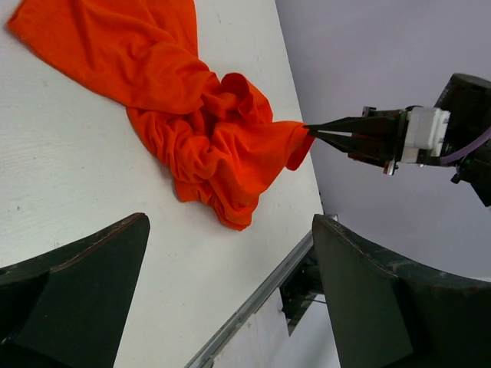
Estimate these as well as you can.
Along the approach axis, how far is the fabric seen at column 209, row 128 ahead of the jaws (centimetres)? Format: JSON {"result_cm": 24.8}
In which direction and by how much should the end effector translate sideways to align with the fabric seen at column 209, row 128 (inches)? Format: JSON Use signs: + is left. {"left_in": 1.6}
